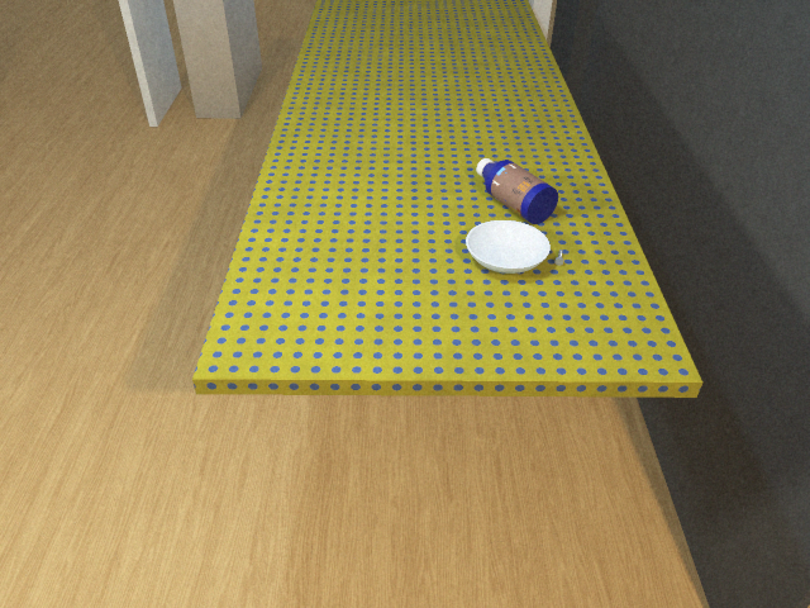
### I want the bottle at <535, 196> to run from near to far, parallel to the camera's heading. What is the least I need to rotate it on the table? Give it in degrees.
34

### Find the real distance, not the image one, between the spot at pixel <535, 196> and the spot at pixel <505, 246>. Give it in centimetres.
8.9

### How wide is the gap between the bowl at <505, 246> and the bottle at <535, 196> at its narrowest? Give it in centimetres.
2.9

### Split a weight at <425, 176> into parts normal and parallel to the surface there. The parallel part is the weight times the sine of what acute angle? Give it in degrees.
0

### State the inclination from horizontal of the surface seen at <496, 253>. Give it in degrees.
0

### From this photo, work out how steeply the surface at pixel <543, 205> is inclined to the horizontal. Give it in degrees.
90

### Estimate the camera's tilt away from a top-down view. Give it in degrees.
50

